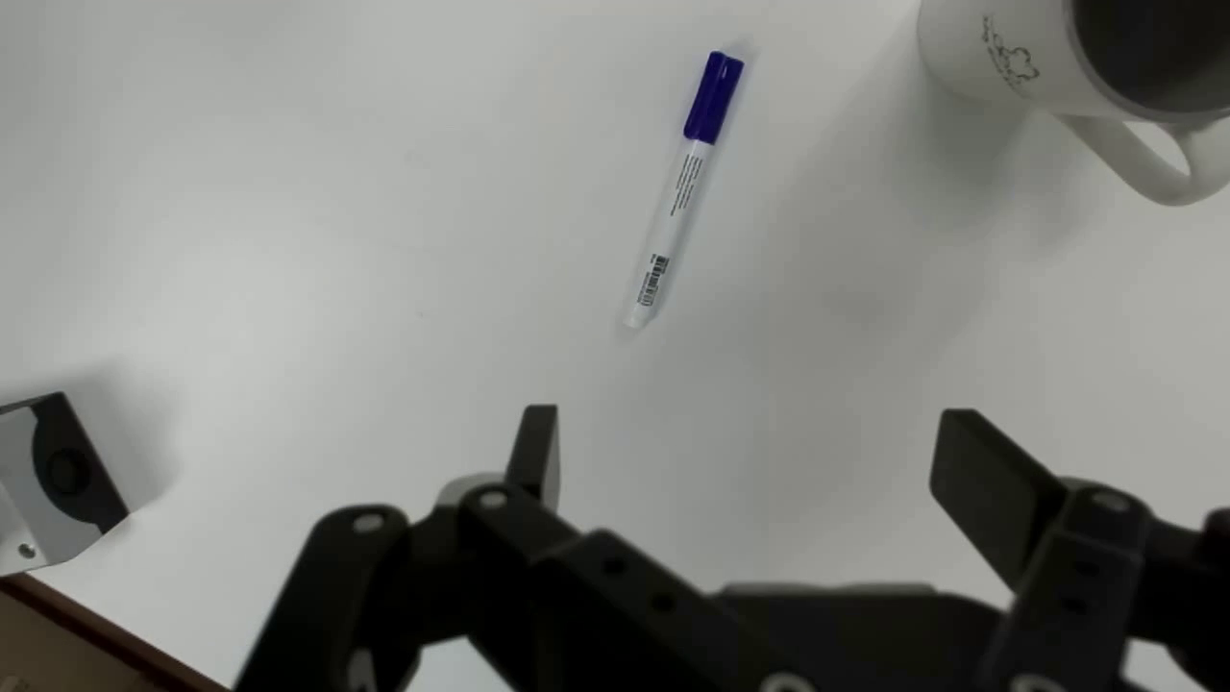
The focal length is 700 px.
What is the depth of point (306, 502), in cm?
40.4
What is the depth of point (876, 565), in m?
0.409
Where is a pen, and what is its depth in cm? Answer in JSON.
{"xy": [702, 128], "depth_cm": 31.6}
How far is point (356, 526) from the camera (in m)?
0.106
